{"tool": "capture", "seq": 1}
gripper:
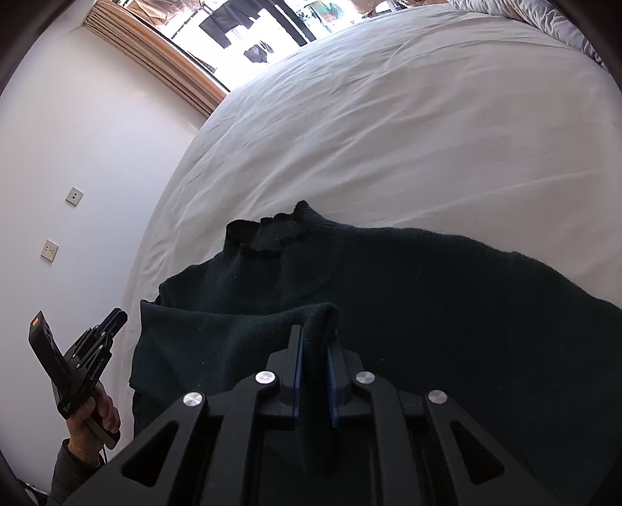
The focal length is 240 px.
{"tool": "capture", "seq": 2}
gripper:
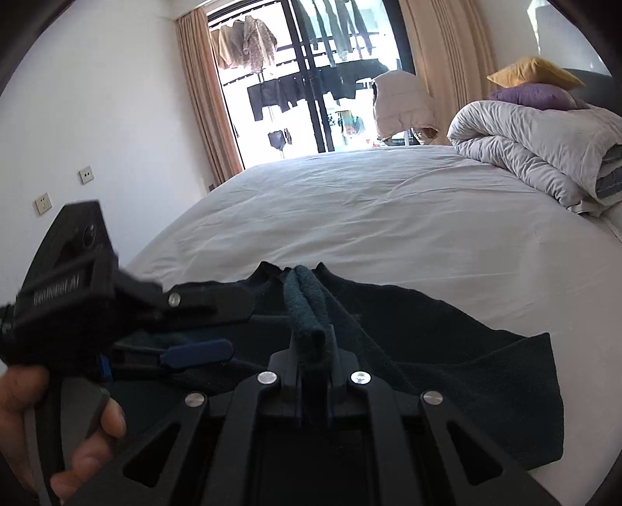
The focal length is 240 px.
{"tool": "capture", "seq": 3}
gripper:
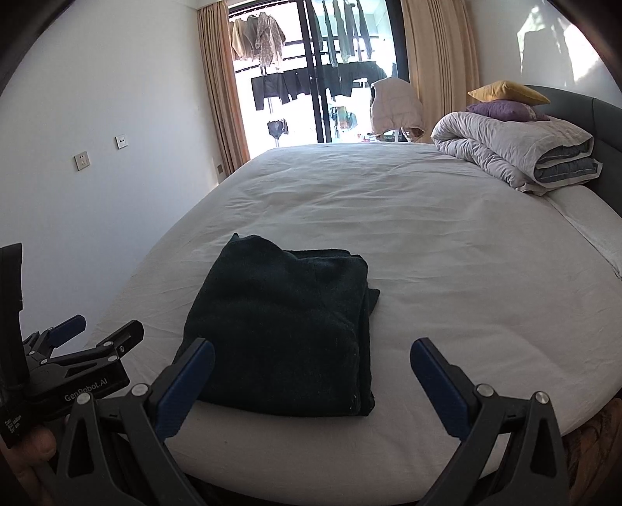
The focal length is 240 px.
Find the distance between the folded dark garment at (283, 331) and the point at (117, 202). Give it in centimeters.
124.9
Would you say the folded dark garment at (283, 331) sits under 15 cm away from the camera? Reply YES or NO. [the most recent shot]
NO
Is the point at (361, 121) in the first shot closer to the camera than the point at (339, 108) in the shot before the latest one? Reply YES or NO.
YES
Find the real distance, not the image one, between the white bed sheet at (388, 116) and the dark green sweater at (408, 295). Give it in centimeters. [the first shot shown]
18.0
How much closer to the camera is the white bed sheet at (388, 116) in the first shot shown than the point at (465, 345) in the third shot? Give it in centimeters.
5.6
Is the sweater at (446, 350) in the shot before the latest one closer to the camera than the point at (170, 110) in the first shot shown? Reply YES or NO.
YES
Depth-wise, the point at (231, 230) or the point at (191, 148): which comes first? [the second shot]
point at (231, 230)
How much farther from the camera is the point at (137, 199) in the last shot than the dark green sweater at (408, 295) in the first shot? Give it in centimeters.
95.0
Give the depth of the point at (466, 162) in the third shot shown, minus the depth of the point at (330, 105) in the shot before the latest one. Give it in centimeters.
-147.6
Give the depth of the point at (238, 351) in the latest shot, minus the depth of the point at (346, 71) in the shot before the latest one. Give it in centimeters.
-173.8
